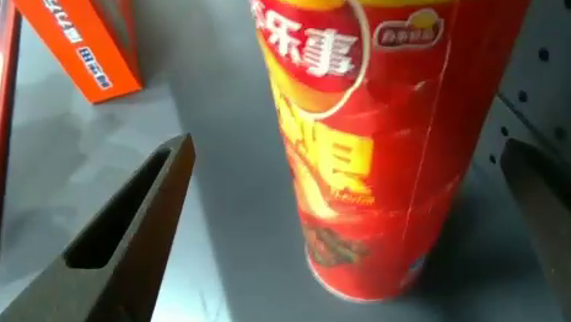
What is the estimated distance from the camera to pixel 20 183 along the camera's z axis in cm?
29.6

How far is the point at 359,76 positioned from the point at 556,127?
0.430 ft

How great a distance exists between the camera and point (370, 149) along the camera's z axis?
0.333 feet

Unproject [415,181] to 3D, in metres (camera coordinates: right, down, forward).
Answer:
(0.038, 0.006, 0.112)

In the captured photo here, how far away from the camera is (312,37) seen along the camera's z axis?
80mm

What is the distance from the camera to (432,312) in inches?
7.70

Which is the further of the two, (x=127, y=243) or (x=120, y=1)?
(x=120, y=1)

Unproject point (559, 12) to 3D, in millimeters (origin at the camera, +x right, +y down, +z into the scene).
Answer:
(104, -56, 140)

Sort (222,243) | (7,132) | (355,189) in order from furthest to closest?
1. (7,132)
2. (222,243)
3. (355,189)

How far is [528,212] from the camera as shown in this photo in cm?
9.9

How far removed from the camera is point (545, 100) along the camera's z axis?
6.45 inches

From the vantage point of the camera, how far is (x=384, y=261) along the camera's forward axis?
15.6 centimetres

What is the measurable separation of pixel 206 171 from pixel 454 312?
0.578 feet

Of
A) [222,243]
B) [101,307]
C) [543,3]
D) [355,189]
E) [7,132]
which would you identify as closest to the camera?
[101,307]

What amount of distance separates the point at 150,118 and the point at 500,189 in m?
0.252

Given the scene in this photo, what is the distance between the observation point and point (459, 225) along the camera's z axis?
219 mm

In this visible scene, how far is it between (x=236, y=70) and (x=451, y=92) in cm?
26.7

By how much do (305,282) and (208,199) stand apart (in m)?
0.086

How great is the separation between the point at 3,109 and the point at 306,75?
0.333 m

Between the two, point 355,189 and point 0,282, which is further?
point 0,282

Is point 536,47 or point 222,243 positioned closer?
point 536,47

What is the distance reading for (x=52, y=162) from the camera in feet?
0.998

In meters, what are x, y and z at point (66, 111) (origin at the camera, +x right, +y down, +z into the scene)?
(-0.172, -0.040, 0.333)
